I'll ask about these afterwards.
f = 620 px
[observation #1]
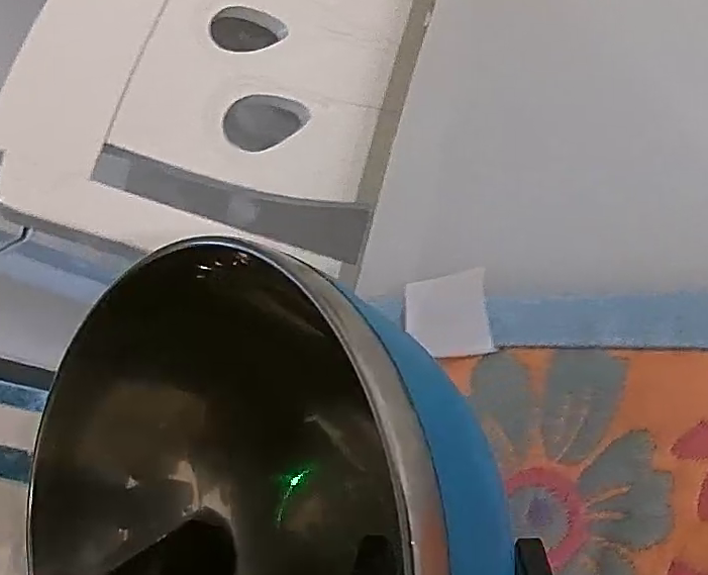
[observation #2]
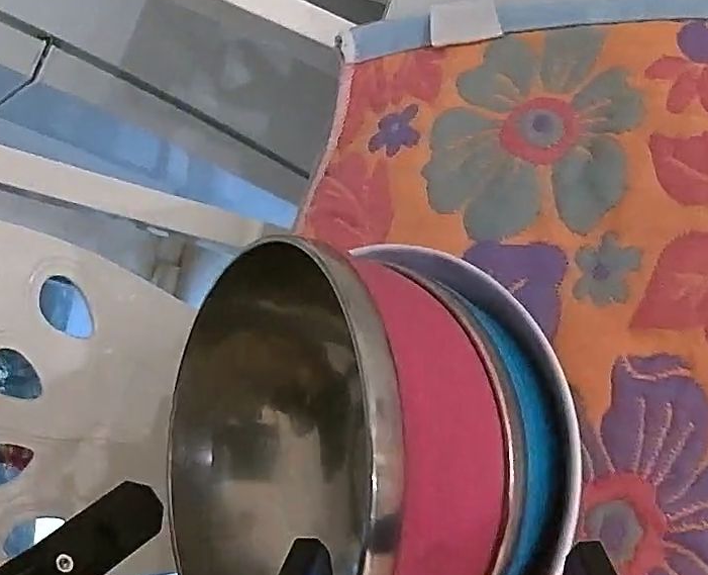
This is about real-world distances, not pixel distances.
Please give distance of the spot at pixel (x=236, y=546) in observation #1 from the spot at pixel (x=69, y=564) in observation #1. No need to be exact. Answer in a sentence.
The direct distance between the spot at pixel (x=236, y=546) in observation #1 and the spot at pixel (x=69, y=564) in observation #1 works out to 2 inches.
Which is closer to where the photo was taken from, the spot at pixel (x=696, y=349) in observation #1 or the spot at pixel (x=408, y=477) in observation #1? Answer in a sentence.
Looking at the spot at pixel (x=696, y=349) in observation #1 and the spot at pixel (x=408, y=477) in observation #1, the camera sits closer to the spot at pixel (x=408, y=477) in observation #1.
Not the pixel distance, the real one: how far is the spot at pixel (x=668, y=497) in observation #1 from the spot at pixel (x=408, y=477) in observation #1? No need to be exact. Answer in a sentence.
From the spot at pixel (x=668, y=497) in observation #1 to the spot at pixel (x=408, y=477) in observation #1 it is 5 inches.
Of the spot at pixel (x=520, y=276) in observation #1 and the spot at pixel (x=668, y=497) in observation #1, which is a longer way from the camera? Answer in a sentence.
Of the spot at pixel (x=520, y=276) in observation #1 and the spot at pixel (x=668, y=497) in observation #1, the one sitting further away is the spot at pixel (x=520, y=276) in observation #1.
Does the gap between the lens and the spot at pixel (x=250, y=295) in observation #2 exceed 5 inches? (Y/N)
Y
